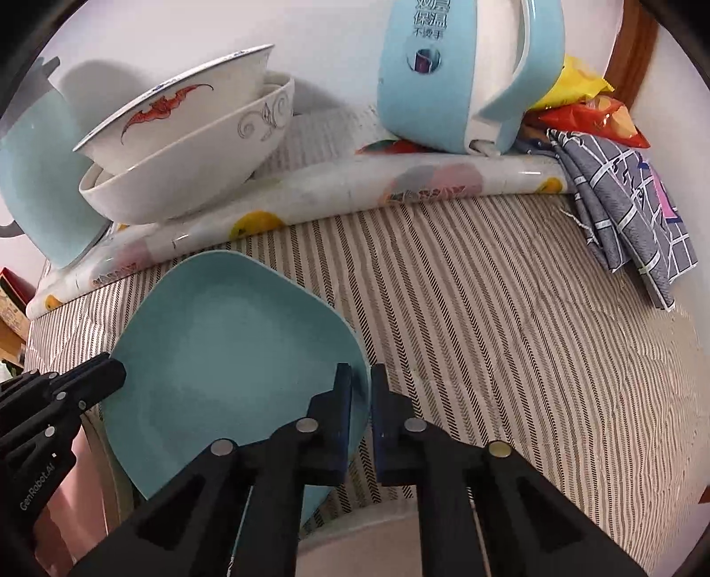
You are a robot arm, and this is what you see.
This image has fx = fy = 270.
Prompt: what depth is the surface at (367,155) at
A rough figure will do.
Response: I'd say 21 centimetres.

Prompt: Distance from camera to the surface at (258,215) minus distance to the surface at (331,310): what is it? A rough figure will do.
Response: Just about 3 centimetres.

Prompt: Quick one: how much further out is the surface at (543,169) than the surface at (180,335)? A rough figure will do.
Response: The surface at (543,169) is farther by 4 centimetres.

